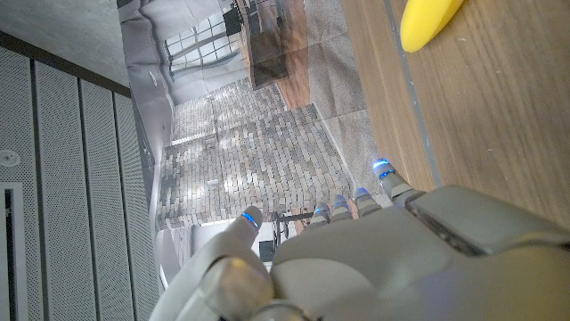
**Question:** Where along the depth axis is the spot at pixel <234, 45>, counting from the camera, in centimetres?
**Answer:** 66.4 cm.

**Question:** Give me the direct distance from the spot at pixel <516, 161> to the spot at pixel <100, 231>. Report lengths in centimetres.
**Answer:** 167.2 cm.

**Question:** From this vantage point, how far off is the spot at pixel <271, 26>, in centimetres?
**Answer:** 63.3 cm.

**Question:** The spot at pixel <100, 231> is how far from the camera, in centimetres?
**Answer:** 117.7 cm.

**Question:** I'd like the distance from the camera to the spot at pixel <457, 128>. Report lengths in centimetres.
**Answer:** 18.2 cm.

